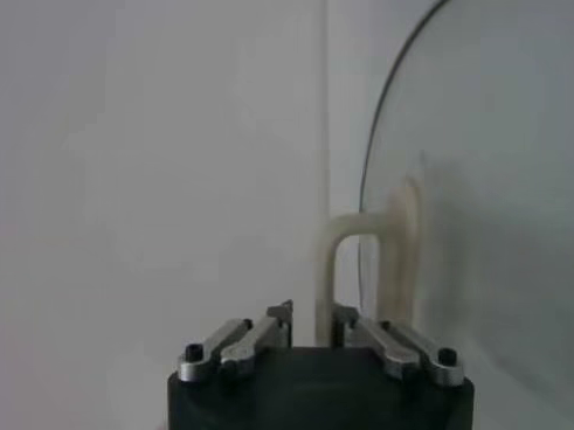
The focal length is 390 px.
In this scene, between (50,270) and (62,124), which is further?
(50,270)

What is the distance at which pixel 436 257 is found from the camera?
0.241 m

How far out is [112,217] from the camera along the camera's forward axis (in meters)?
0.480

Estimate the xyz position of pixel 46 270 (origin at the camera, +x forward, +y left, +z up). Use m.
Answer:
(0.490, 0.305, -0.070)

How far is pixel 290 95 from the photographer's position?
45.9 cm

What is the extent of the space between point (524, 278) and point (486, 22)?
10.3 centimetres

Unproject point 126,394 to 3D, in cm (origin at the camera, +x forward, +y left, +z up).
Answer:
(54.9, 22.9, -25.6)

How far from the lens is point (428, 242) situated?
0.811 feet

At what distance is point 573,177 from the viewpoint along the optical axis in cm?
11.9

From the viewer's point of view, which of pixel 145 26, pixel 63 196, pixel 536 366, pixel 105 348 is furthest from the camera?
pixel 105 348

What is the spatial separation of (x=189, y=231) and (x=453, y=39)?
1.276 ft

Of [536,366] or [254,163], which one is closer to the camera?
[536,366]

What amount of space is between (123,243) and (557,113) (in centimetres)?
47.7

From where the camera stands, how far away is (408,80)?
227 mm

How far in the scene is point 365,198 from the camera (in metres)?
0.334

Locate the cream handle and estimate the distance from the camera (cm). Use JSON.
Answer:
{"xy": [354, 269], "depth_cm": 40.6}

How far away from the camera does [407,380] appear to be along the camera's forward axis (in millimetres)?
146

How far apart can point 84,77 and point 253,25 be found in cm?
19.8
